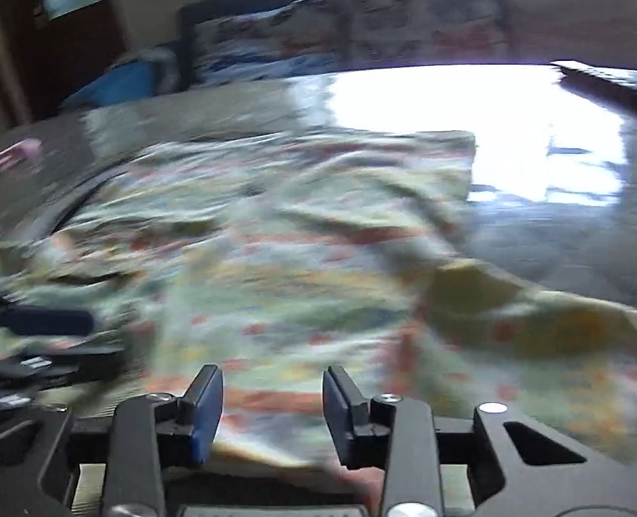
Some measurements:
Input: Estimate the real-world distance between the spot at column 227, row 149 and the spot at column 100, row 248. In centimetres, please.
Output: 16.9 cm
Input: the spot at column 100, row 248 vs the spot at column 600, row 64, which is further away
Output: the spot at column 600, row 64
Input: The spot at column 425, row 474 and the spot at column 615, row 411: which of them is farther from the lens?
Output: the spot at column 615, row 411
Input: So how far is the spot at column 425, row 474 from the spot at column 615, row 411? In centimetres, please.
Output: 14.7 cm
